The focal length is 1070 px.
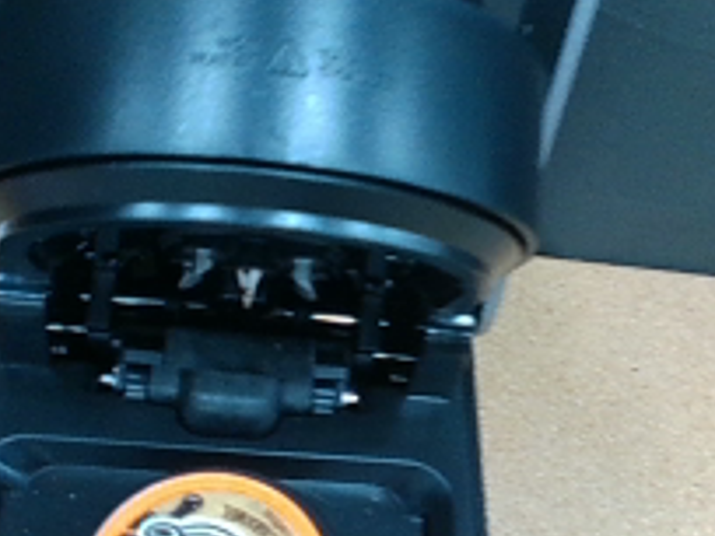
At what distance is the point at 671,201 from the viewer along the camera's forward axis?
0.603 metres

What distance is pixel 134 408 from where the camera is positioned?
244mm

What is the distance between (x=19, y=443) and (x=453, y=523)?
9.7 centimetres

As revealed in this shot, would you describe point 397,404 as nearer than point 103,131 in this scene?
No

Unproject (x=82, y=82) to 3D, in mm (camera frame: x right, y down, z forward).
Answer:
(-42, -28, 162)

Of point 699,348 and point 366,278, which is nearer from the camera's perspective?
point 366,278

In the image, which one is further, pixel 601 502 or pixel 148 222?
pixel 601 502

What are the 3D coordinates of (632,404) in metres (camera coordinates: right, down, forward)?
(0.152, 0.076, 0.600)

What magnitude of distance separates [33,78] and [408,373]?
0.124m

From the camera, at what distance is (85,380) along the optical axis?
0.809ft

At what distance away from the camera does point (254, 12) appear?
15.7 centimetres

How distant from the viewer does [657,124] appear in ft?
1.803

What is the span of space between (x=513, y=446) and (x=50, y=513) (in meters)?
0.369

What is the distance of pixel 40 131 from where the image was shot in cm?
16.5

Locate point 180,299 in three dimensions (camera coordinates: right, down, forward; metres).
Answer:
(-0.042, 0.007, 0.255)

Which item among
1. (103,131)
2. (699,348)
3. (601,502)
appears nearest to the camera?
(103,131)

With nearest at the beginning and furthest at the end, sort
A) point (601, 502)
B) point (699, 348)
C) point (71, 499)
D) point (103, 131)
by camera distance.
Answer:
point (103, 131) < point (71, 499) < point (601, 502) < point (699, 348)

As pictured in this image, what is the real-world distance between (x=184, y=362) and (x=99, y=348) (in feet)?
0.076

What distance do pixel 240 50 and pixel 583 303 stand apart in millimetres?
507

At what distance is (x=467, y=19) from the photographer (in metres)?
0.169

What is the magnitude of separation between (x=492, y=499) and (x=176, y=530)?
0.351m

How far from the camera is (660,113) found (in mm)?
543

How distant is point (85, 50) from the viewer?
16.2 centimetres
